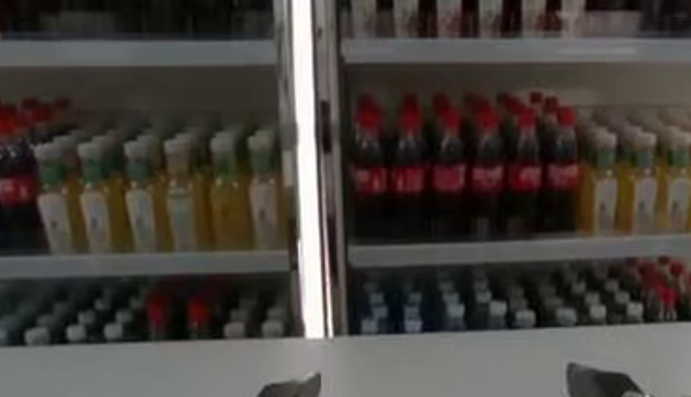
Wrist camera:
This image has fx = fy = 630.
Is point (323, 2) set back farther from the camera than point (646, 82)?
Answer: no
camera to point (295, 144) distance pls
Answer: 98.5 cm
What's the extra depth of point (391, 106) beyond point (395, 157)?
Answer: 28.9 cm
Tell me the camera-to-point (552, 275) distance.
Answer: 135.8 cm
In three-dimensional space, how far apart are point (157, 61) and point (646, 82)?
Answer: 105.8 cm
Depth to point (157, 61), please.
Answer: 110.1 cm
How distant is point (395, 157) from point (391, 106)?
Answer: 31.8 cm
